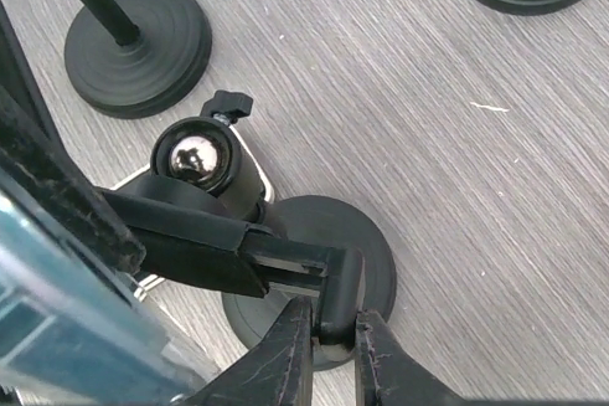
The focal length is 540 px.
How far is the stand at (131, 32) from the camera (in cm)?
42.1
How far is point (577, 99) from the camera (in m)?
0.356
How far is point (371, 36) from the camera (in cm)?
38.7
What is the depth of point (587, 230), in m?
0.336
